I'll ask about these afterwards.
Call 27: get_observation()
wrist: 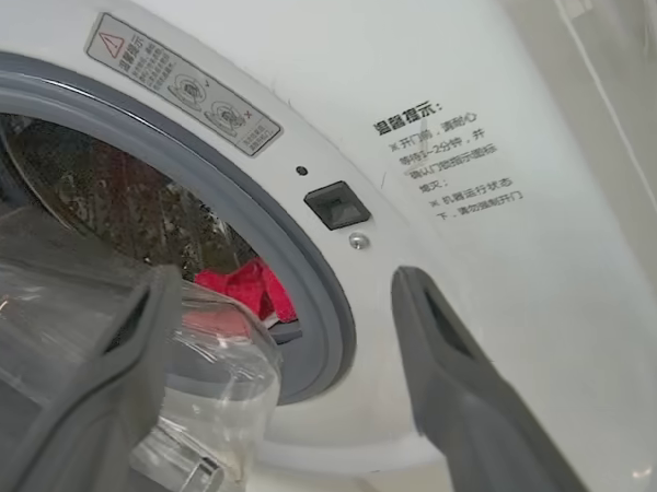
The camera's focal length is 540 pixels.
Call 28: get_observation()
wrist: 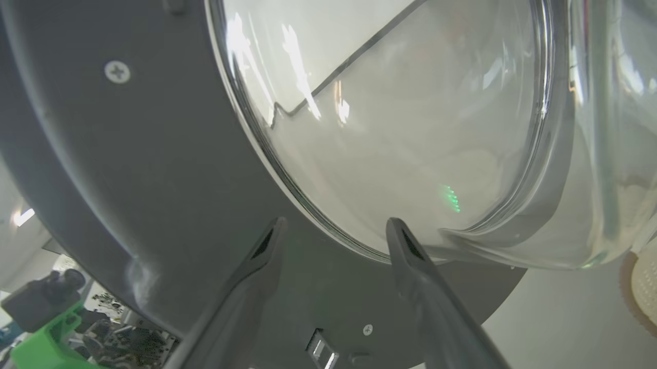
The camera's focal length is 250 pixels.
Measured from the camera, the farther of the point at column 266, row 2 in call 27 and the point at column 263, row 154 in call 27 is the point at column 263, row 154 in call 27.
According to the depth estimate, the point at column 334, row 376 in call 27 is 363mm from the camera.
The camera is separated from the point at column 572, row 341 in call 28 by 346mm.
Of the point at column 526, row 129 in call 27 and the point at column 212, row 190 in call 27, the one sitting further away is the point at column 212, row 190 in call 27.
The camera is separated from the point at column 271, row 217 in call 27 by 253mm.
